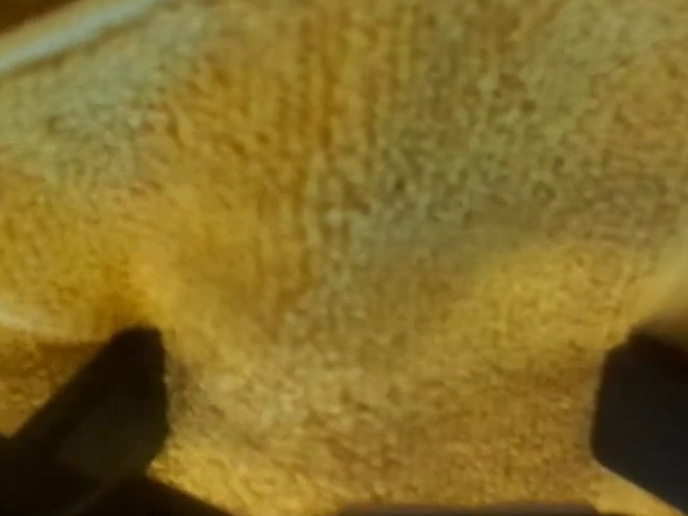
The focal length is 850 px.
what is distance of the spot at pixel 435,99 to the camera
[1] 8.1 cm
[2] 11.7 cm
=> [2] 11.7 cm
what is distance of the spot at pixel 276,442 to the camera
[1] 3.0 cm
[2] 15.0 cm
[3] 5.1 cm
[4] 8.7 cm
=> [2] 15.0 cm
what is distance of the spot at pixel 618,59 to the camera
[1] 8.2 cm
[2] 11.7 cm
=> [2] 11.7 cm
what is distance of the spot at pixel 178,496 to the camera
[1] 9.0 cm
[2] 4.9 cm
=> [1] 9.0 cm
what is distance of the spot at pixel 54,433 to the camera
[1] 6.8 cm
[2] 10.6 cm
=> [2] 10.6 cm
